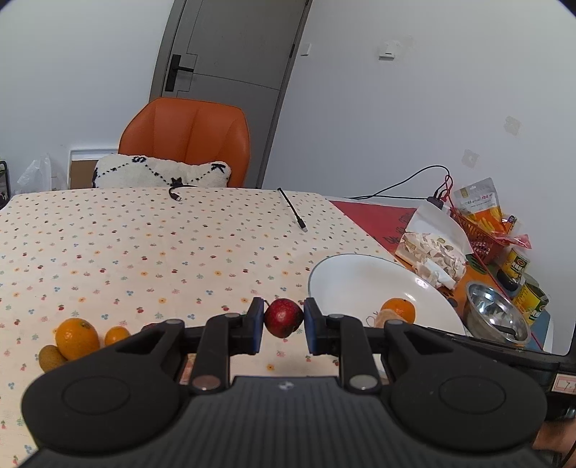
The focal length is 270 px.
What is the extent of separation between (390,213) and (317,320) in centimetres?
68.0

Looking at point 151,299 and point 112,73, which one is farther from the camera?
point 112,73

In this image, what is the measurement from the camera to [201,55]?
1.26 m

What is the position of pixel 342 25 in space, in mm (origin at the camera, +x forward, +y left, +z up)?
(1122, -315, 1207)

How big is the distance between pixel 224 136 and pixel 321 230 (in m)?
0.57

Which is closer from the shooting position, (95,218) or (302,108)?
(95,218)

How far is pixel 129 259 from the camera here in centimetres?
28.3

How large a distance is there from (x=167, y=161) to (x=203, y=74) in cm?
92.6

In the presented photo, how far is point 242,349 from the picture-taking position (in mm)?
98

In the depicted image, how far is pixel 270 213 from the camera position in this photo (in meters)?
0.50

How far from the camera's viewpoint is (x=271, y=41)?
1.40 metres

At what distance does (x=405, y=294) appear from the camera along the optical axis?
0.34m

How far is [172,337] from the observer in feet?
0.27

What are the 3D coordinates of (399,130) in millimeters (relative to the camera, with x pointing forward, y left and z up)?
(957, -458, 448)

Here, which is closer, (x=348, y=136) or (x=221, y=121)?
(x=221, y=121)

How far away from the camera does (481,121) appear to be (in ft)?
2.14

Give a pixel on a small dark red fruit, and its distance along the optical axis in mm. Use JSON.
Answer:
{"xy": [283, 317], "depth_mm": 130}

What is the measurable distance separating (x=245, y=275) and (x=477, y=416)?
29.7 centimetres
